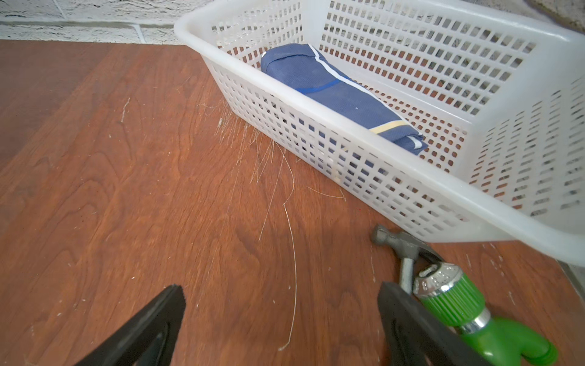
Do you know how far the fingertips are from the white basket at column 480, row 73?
32.2cm.

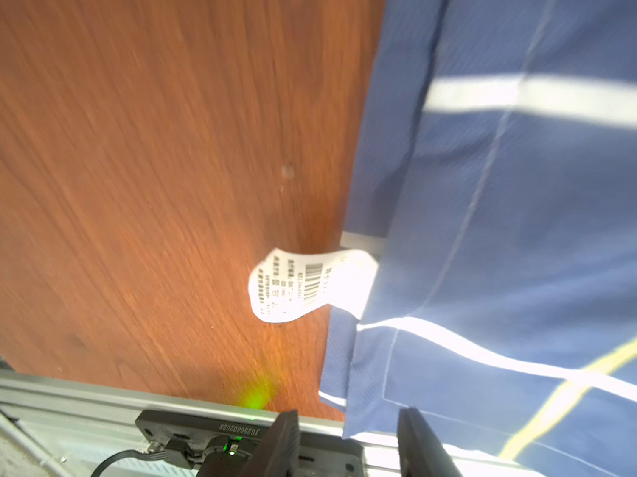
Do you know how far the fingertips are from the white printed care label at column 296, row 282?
5.5cm.

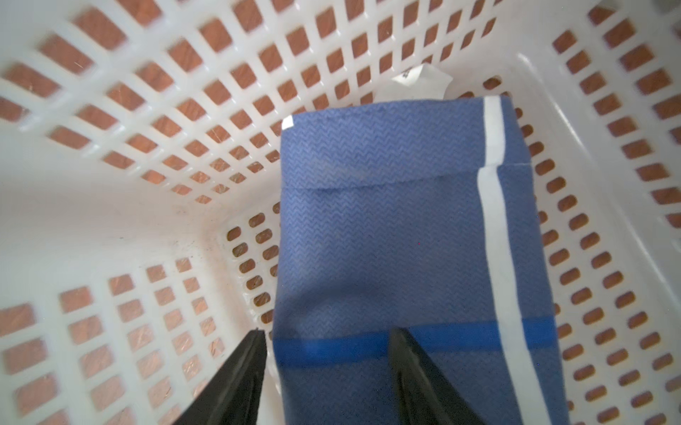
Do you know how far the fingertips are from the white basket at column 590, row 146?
14.7cm.

